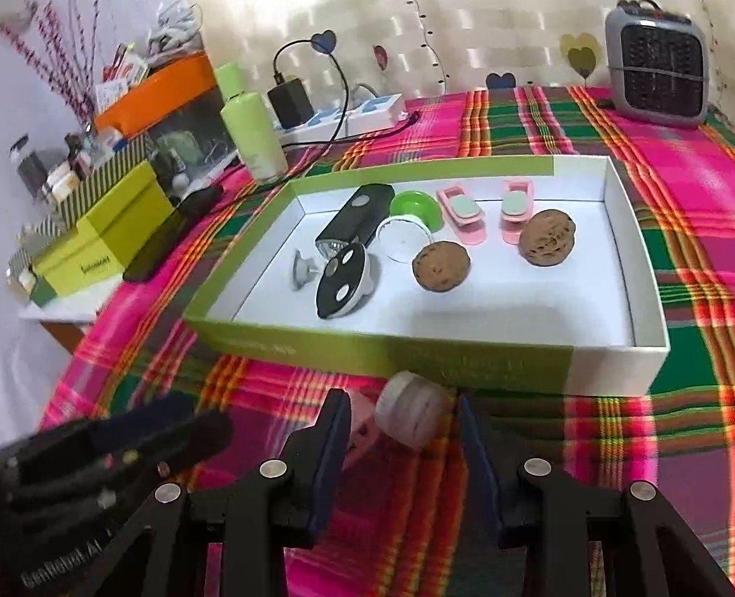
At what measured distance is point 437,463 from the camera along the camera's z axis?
0.13 m

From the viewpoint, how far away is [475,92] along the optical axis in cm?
43.5

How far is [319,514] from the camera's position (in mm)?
68

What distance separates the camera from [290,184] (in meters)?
0.28

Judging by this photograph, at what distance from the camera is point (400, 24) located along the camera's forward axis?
0.42 metres

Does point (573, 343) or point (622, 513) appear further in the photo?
point (573, 343)

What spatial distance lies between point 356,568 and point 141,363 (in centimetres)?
22.7

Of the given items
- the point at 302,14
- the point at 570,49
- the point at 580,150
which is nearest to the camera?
the point at 580,150

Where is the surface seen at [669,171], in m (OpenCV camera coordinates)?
(0.238, -0.106, 0.200)

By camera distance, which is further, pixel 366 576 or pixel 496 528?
pixel 366 576

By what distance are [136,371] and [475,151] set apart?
34.1cm

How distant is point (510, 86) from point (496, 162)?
1.093 ft

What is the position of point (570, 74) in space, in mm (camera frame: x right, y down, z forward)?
(294, -343, 400)

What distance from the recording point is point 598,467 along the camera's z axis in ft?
0.33

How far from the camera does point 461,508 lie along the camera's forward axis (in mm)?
113

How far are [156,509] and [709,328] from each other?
220mm

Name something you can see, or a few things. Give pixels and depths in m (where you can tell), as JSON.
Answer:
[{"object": "small grey heater", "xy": [661, 69], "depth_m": 0.210}, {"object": "black flashlight", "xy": [348, 223], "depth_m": 0.227}, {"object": "white round cap", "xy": [409, 414], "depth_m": 0.125}, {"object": "shallow green-and-white box", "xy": [380, 356], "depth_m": 0.148}, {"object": "black oval disc", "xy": [342, 282], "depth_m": 0.193}, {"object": "loose pink clip", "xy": [359, 431]}]

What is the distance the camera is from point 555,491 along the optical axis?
6.3cm
